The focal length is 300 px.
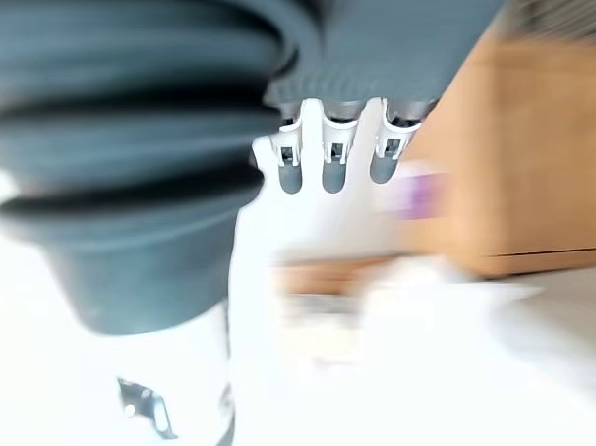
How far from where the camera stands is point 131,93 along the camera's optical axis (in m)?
0.05

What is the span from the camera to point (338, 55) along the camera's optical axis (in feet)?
0.23

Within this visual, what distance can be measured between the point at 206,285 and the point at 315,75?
0.06m

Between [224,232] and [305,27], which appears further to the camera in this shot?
[224,232]

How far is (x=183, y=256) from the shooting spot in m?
0.07

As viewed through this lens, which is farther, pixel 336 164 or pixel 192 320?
pixel 336 164

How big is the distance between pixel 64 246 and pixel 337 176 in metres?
0.14

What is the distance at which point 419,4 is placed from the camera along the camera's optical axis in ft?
0.19

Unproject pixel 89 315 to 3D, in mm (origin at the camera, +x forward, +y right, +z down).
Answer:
(78, -57, 25)

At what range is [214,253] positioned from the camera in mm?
81

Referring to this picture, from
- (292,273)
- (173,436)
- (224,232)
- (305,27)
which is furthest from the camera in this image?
(292,273)

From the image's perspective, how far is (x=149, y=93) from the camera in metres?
0.05

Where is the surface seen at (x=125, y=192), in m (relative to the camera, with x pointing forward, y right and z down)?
(0.061, -0.036, -0.006)

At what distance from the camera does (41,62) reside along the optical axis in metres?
0.04

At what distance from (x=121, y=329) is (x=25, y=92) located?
0.06 meters

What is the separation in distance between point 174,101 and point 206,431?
5.65 inches

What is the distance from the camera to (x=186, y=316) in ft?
0.28

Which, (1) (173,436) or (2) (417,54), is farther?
(1) (173,436)

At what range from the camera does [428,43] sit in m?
0.07

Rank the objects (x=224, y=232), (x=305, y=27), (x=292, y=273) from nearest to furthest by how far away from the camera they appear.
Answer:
(x=305, y=27) < (x=224, y=232) < (x=292, y=273)

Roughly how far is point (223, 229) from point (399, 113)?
0.09 metres

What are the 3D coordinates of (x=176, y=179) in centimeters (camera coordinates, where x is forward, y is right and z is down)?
(6.4, -2.6, -0.9)

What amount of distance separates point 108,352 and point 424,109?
0.433 feet
